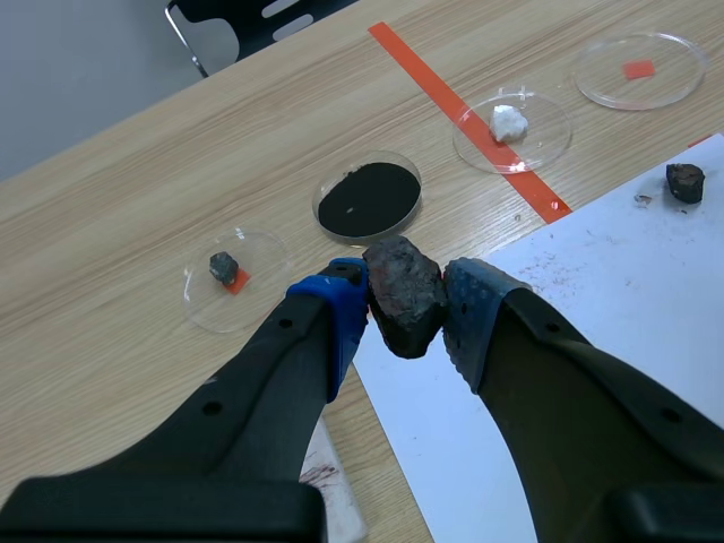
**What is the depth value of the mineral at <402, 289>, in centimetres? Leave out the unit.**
11.4

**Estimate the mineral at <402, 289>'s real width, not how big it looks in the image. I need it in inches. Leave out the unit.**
0.8

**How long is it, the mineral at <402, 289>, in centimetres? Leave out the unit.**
3.4

